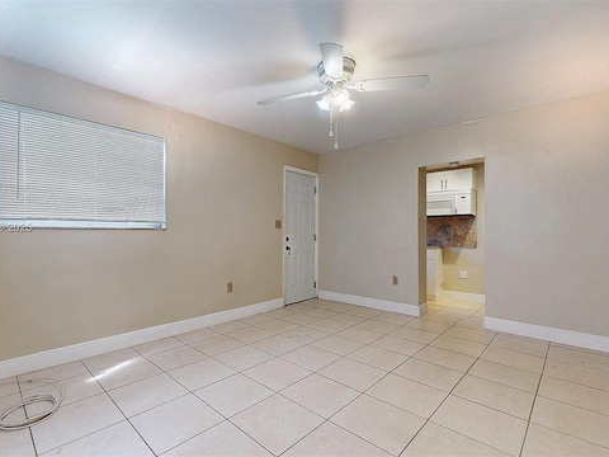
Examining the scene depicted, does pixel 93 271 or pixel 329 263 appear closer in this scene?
pixel 93 271

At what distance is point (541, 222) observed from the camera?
11.3 feet

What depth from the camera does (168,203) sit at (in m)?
3.15

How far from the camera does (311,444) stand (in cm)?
161

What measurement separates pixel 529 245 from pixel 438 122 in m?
1.69

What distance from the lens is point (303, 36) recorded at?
2060mm

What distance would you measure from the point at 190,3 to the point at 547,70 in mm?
2808

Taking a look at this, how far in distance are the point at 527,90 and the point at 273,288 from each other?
3570 millimetres

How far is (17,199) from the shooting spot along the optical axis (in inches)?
84.7

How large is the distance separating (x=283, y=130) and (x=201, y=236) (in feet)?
5.67

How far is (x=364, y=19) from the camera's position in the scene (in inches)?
76.1

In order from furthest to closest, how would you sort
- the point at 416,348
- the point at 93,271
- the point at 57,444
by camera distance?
the point at 416,348, the point at 93,271, the point at 57,444

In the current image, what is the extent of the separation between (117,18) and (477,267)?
18.2 feet

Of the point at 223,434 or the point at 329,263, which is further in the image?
the point at 329,263

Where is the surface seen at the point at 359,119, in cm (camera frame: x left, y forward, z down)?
(-62, 365, -128)

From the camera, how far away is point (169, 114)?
3.14 meters

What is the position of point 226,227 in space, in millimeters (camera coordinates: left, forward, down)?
(1007, 3751, -8)

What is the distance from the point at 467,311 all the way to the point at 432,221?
1763mm

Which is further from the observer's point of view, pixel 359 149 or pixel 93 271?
pixel 359 149

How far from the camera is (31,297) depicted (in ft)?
7.26

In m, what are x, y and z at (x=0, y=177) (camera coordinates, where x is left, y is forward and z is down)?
(2.32, 2.08, -0.39)

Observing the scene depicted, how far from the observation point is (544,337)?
3.40m

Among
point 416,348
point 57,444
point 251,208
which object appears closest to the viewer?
point 57,444
